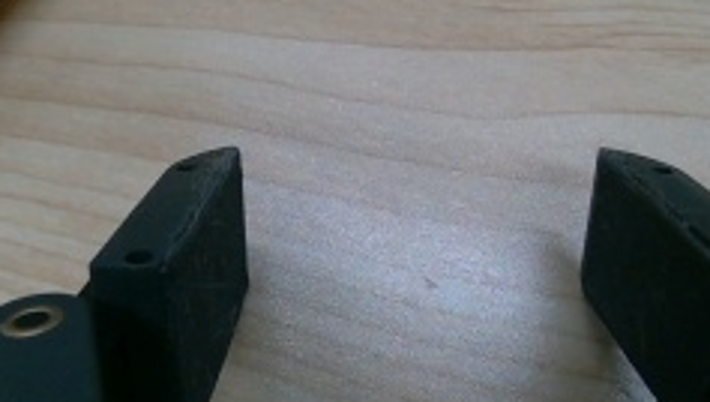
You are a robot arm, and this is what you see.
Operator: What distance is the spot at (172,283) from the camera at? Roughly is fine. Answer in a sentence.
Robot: It's about 7 centimeters away.
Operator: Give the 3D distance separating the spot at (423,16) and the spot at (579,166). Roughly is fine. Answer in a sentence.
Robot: That's roughly 4 centimeters.
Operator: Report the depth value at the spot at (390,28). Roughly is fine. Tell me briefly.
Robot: Estimated at 13 centimeters.
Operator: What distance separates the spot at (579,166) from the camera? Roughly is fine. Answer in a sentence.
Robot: The camera is 12 centimeters from the spot at (579,166).
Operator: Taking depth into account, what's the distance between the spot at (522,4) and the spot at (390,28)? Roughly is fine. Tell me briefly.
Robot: Best guess: 3 centimeters.
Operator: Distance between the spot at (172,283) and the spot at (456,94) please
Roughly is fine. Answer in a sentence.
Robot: It's about 8 centimeters.
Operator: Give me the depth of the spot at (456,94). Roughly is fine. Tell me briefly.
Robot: About 12 centimeters from the camera.
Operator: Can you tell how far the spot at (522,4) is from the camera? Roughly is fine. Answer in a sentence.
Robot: I'd say 13 centimeters.
